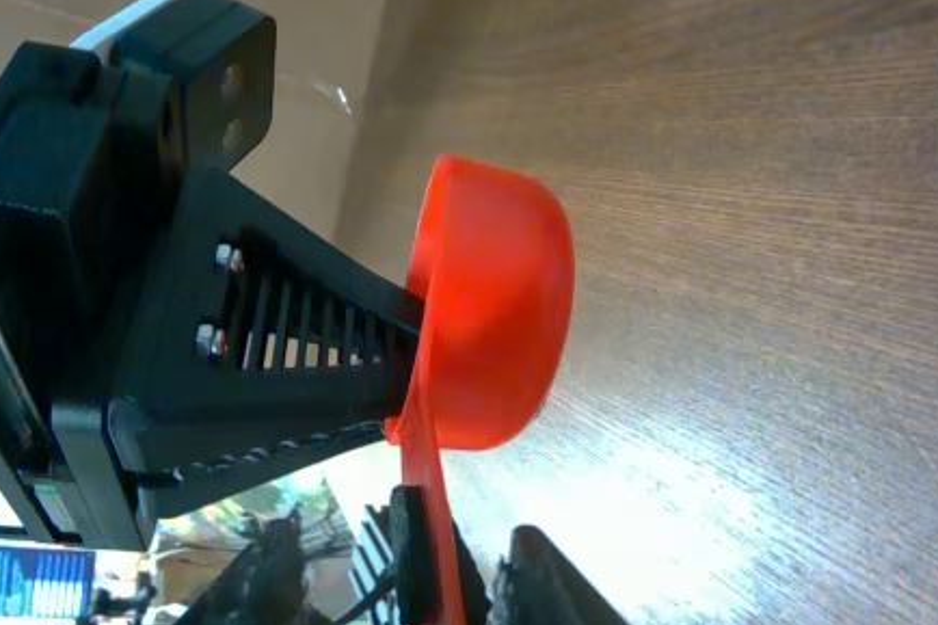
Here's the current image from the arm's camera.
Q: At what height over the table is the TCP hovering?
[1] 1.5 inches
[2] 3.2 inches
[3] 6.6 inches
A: [3] 6.6 inches
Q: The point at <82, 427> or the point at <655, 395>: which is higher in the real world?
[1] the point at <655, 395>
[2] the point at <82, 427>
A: [2] the point at <82, 427>
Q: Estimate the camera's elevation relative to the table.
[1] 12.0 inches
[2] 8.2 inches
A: [2] 8.2 inches
